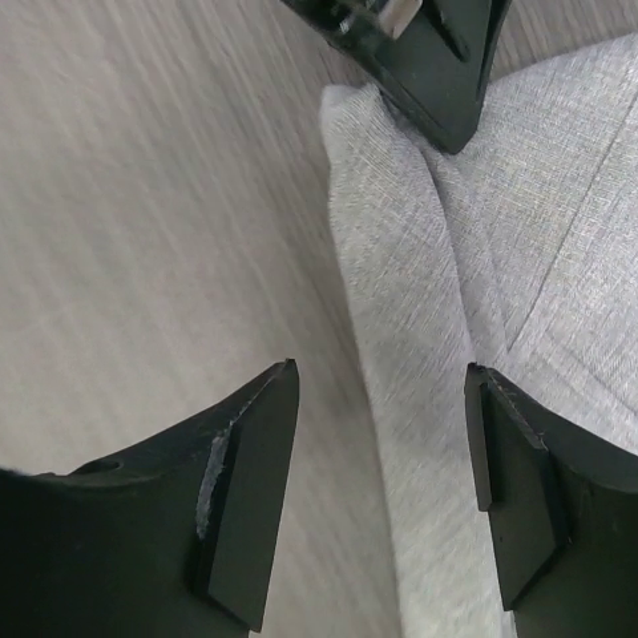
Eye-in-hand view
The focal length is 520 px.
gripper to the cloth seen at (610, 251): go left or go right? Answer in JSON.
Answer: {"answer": "right"}
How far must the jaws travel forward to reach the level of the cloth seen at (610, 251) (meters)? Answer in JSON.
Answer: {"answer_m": 0.076}
